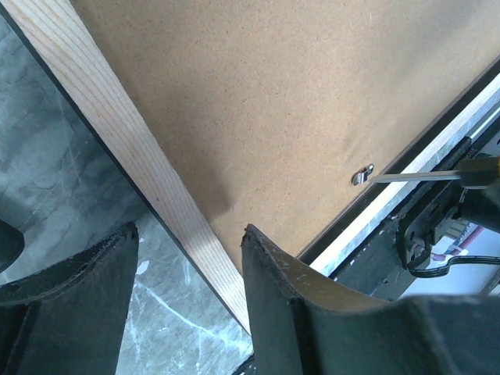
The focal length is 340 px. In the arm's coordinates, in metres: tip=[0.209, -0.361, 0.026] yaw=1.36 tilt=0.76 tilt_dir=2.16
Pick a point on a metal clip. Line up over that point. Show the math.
Metal clip: at (360, 176)
Spot straight below the gripper: (188, 229)
Offset right in the image ≈ 0.126 m
Offset up in the image ≈ 0.002 m
Image right, in the arm's axes = (cos(yaw), sin(yaw)) = (cos(1.36), sin(1.36)) = (0.209, 0.978)
Image up, in the arm's axes = (-sin(yaw), cos(yaw)) = (-0.978, 0.209)
Move = offset right * image right + offset up * image up = 0.126 * (0.209, 0.978) + 0.002 * (-0.978, 0.209) = (0.024, 0.124) m
Target = tip + move = (0.209, -0.361) + (0.024, 0.124) = (0.233, -0.237) m
Distance to move = sqrt(0.024^2 + 0.124^2) = 0.126 m
Lined up already (within 0.02 m)? 0.126 >= 0.02, so no
